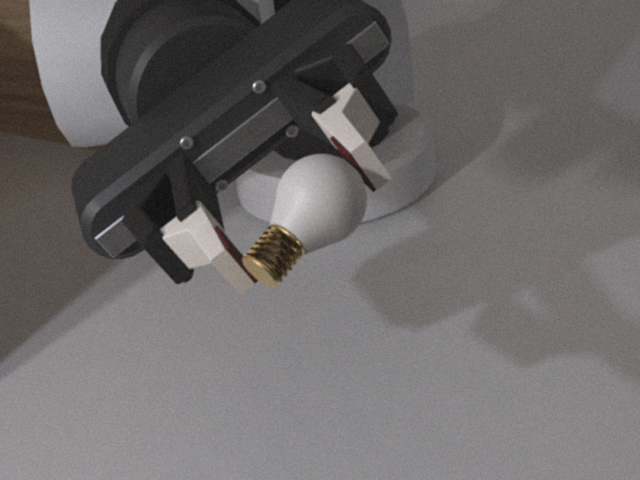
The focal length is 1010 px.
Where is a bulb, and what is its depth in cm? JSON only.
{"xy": [308, 215], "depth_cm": 29.6}
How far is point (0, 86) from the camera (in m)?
0.806
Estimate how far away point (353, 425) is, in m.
0.458
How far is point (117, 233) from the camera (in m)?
0.374
